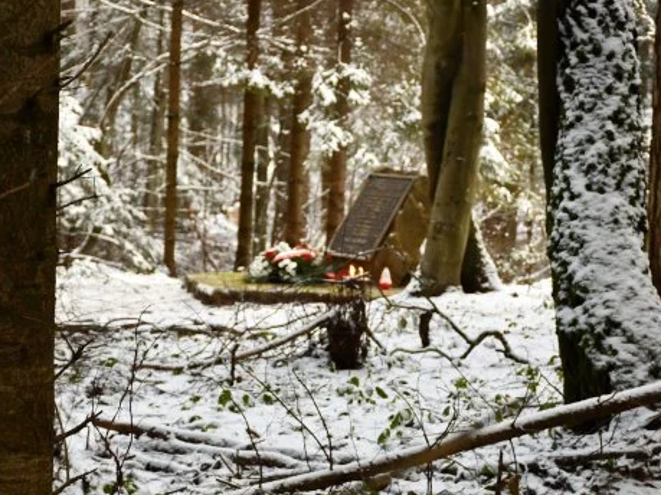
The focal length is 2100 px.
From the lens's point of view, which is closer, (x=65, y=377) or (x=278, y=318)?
(x=65, y=377)

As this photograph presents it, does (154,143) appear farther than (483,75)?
Yes

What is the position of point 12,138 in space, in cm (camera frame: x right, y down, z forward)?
(-101, -35, 666)

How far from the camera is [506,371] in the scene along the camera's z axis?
1580 centimetres

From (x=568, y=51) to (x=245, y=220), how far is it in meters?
20.7

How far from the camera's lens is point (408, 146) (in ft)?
134

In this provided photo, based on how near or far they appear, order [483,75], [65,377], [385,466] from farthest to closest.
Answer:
[483,75] → [65,377] → [385,466]

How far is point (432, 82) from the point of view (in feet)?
79.7

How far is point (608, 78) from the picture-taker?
43.8 feet

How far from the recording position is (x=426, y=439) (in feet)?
38.5

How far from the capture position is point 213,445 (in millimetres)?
12402

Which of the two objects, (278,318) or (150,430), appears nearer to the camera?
(150,430)

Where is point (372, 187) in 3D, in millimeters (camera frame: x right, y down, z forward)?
(539, -772, 27066)

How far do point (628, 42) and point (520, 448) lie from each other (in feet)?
9.36

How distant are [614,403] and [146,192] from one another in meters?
36.2

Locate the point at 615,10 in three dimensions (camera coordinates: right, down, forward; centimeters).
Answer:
(183, -152, 1342)

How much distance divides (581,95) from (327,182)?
2914cm

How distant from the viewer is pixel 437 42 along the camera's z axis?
2414 centimetres

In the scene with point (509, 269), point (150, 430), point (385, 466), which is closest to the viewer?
point (385, 466)

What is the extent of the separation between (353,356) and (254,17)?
57.3ft

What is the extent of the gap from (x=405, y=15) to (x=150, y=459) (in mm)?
23109

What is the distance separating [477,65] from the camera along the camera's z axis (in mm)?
23789

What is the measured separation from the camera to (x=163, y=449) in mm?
12527
